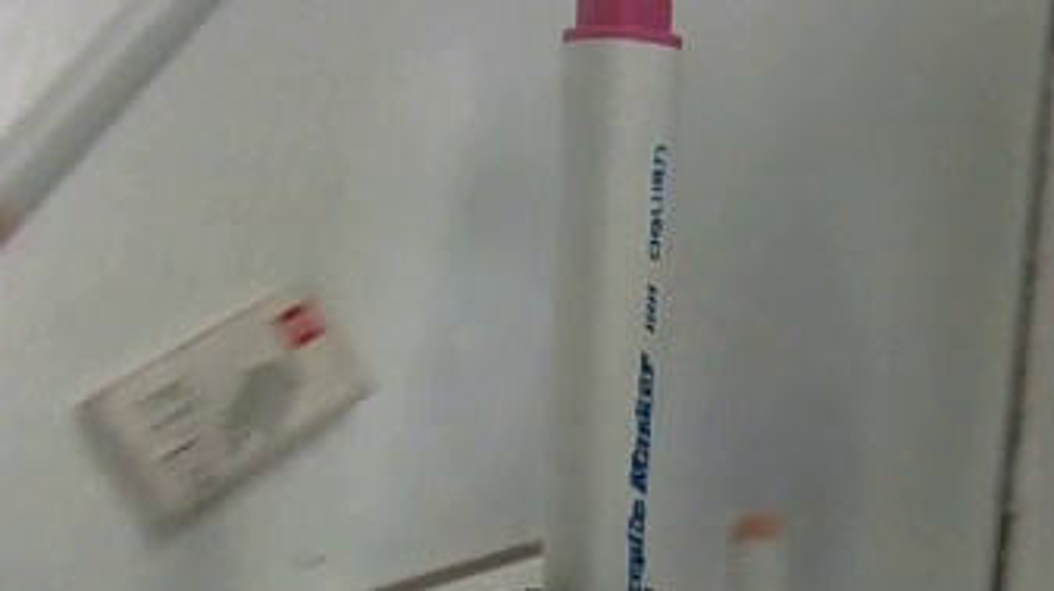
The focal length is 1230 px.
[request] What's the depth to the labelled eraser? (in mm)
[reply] 259 millimeters
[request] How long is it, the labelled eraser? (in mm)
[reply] 56 millimeters
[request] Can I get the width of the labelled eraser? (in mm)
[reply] 30 millimeters
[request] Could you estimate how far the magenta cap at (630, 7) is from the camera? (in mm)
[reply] 127 millimeters
